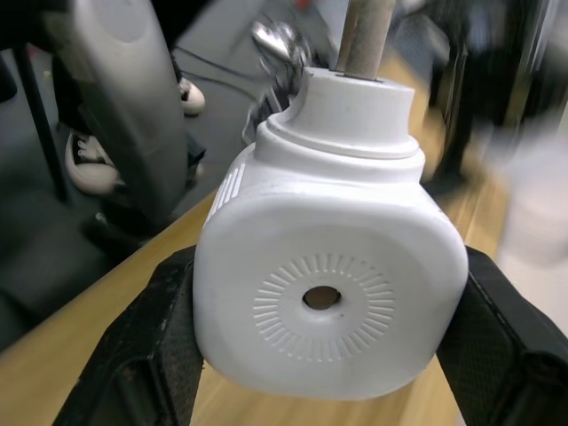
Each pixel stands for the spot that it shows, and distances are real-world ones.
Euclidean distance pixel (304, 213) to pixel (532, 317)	0.045 meters
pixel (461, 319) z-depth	0.074 meters
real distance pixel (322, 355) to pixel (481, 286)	0.038 meters
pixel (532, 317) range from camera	0.062 meters
